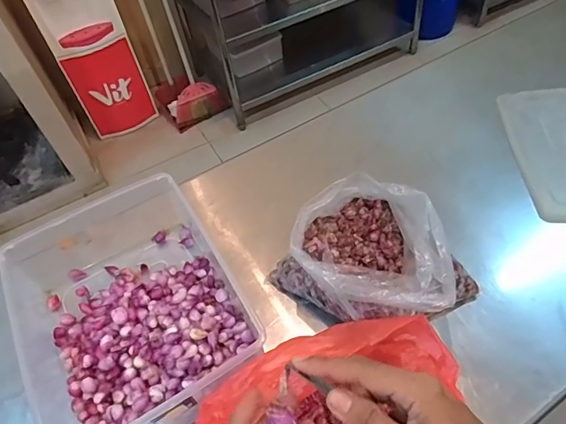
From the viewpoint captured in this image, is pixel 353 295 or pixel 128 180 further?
pixel 128 180

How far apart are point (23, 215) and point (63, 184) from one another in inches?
7.69

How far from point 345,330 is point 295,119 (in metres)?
1.649

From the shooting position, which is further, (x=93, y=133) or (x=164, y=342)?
(x=93, y=133)

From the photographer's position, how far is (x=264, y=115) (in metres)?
2.113

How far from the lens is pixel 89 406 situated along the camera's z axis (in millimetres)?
657

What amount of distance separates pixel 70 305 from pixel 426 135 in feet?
2.435

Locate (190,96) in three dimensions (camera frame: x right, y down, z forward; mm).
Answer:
(-409, -517, 2082)

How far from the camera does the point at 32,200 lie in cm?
188.9

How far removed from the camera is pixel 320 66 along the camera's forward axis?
7.075 feet

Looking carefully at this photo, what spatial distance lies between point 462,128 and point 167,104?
165.4 cm

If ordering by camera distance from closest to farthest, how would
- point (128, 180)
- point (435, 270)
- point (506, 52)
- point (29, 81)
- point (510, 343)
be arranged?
1. point (435, 270)
2. point (510, 343)
3. point (506, 52)
4. point (29, 81)
5. point (128, 180)

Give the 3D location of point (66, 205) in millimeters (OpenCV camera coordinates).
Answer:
(-884, -28, 1940)

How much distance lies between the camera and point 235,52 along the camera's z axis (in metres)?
2.090

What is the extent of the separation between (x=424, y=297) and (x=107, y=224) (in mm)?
525

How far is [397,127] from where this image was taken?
99.6cm

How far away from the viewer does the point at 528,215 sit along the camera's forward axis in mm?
788

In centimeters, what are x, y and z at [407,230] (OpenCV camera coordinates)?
(17.6, 2.6, 64.7)

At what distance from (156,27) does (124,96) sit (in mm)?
344

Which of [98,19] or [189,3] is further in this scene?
[189,3]

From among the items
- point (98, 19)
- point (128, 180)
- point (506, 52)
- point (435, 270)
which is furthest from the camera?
point (128, 180)

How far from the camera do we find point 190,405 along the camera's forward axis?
1.920 ft

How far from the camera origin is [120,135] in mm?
2148
